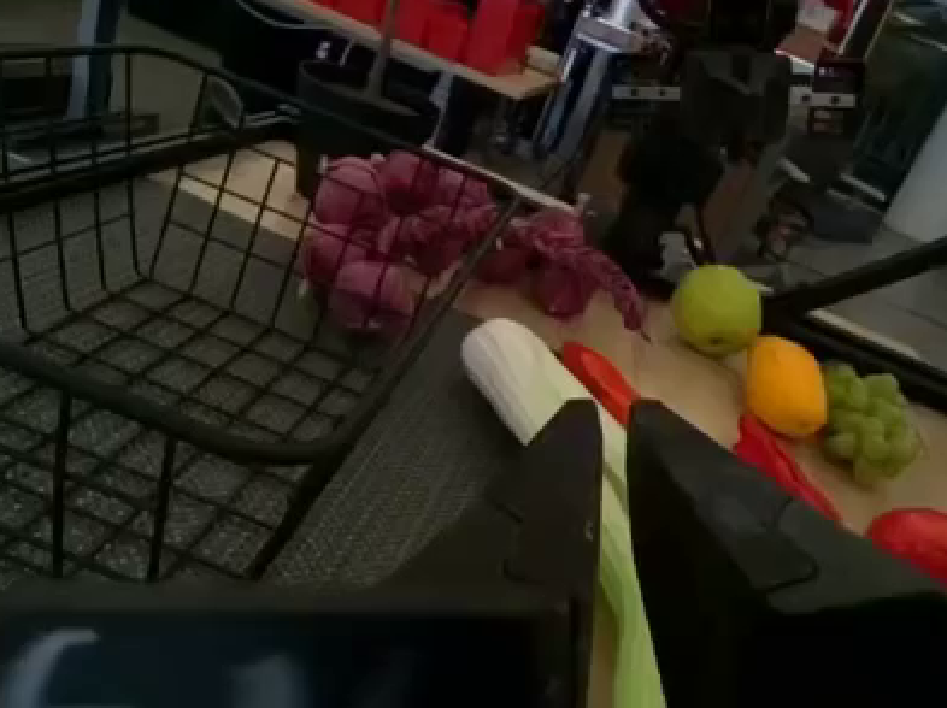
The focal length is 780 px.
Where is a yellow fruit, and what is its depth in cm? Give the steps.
Position in the image: (789, 398)
Endpoints: (748, 387), (822, 387)
Apparent size = 822 - 748 = 74 px
True size ≈ 5.2 cm
Depth = focal length * true size / apparent size = 780 * 5.2 / 74 = 54.8 cm
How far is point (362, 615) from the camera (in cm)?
3.4
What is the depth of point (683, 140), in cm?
70.4
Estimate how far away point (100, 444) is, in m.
0.32
